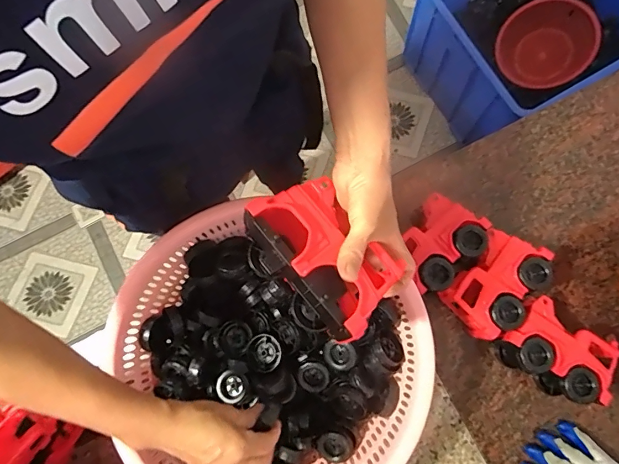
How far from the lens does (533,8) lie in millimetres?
1297

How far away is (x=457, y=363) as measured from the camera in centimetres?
64.0

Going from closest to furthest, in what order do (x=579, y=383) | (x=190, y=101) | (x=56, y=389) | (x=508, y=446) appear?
(x=190, y=101), (x=56, y=389), (x=579, y=383), (x=508, y=446)

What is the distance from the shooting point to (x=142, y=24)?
21.5 cm

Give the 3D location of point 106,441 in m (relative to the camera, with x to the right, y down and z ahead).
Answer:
(-0.299, 0.310, 0.629)

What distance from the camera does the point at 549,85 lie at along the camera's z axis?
4.336ft

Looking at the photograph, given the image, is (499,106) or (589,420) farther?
(499,106)

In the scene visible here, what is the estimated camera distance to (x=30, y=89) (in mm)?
206

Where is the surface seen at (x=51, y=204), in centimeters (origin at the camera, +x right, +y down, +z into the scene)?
(-82.0, -8.7, 135.7)

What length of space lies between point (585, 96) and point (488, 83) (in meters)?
0.37

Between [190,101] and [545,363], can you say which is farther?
[545,363]

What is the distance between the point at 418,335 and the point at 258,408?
0.21 m

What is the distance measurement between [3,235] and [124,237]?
36.3cm

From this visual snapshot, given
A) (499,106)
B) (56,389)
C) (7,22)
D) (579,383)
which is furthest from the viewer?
(499,106)

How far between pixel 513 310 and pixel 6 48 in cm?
59.2

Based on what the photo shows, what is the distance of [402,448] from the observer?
500mm

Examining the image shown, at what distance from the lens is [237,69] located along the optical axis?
0.31 m

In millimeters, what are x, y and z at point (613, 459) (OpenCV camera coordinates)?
(441, 330, 601)

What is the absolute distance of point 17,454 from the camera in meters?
0.47

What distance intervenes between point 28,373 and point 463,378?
0.56m

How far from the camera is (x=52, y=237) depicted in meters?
1.33

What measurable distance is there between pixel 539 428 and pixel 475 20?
122.9 centimetres
